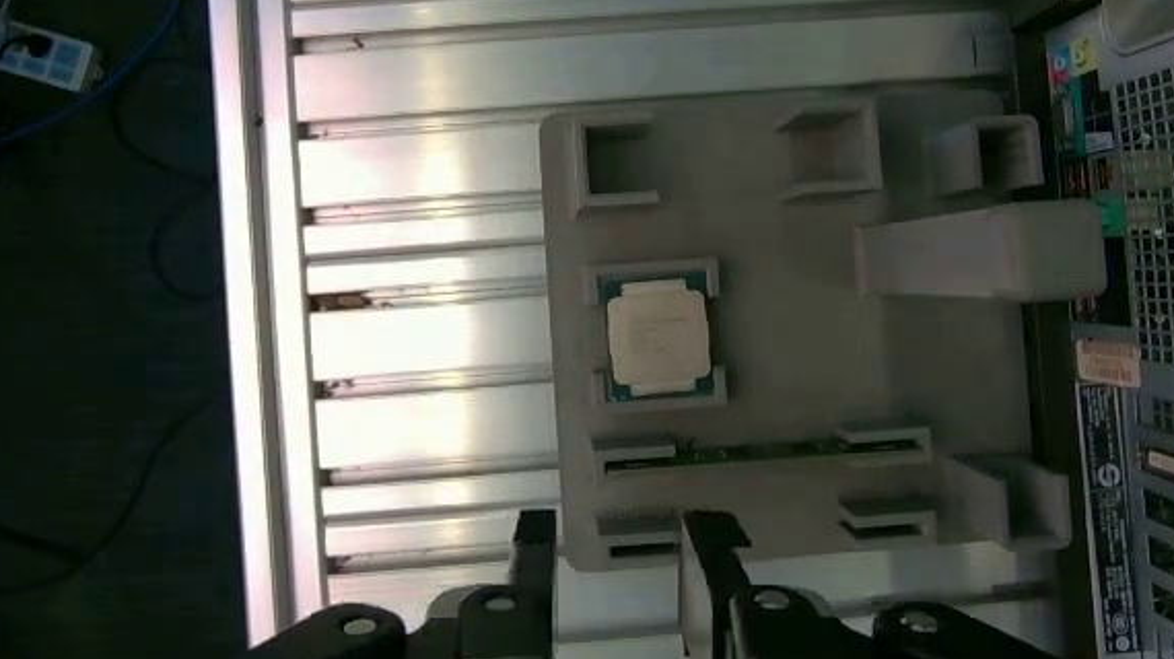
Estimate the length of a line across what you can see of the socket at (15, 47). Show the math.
Real span ≈ 7.3 cm
Opposite edges: (8, 73), (22, 23)
Apparent span = √((22 - 8)² + (73 - 23)²) = 52 px
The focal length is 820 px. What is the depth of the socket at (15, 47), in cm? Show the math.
Distance from the camera = focal length × real span / apparent span = 820 × 7.3 / 52 = 115.1 cm
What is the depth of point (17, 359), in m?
1.151
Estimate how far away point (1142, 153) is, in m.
0.313
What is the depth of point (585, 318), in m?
0.365
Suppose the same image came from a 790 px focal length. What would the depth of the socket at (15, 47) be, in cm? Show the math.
Distance from the camera = focal length × real span / apparent span = 790 × 7.3 / 52 = 110.9 cm
